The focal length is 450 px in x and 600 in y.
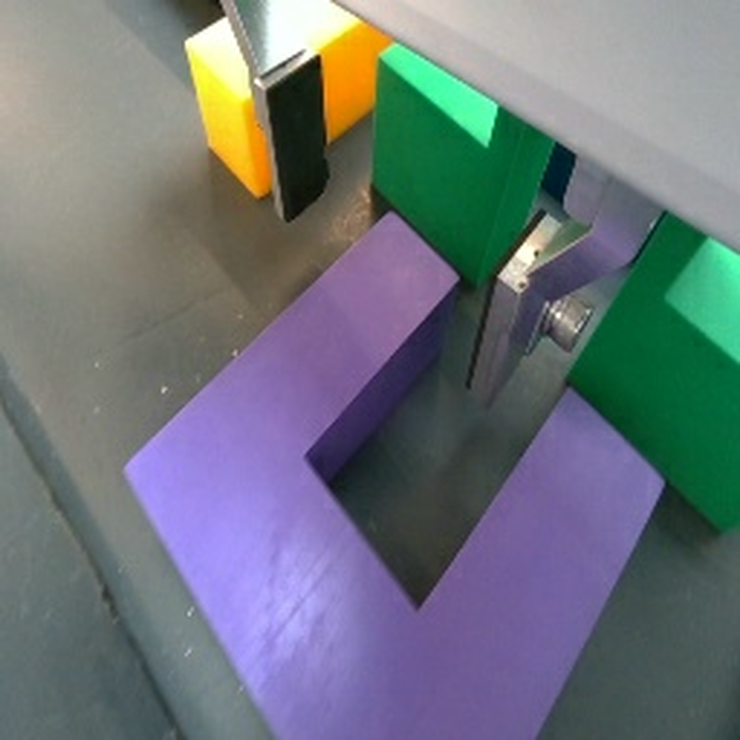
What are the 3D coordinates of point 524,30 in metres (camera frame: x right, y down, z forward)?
(0.022, -0.035, 0.061)

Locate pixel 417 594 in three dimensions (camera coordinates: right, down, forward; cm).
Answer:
(1.7, 5.0, 13.3)

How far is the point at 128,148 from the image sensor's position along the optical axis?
20.2 cm

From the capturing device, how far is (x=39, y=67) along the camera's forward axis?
0.224 metres

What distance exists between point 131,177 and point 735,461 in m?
0.233

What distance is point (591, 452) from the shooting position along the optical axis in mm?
120

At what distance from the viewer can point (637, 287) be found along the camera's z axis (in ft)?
0.412

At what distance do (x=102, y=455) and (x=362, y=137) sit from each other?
0.148 metres

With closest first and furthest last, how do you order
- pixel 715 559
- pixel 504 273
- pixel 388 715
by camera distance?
pixel 388 715, pixel 504 273, pixel 715 559

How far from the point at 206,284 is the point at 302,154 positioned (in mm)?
52

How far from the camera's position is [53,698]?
0.101 meters

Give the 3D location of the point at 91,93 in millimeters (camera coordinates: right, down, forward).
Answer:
(-131, -100, 217)

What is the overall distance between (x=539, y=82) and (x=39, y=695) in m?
0.134

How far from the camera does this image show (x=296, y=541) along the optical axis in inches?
4.25

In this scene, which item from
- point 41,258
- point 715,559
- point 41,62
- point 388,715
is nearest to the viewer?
point 388,715

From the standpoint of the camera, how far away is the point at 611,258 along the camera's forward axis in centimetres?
9.5

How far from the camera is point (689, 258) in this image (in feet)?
0.367

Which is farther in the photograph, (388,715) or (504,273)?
(504,273)

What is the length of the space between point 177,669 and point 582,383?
0.144 meters

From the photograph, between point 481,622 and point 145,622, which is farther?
point 145,622

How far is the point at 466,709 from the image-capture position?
9.6 cm

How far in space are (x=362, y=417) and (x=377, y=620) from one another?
0.155ft
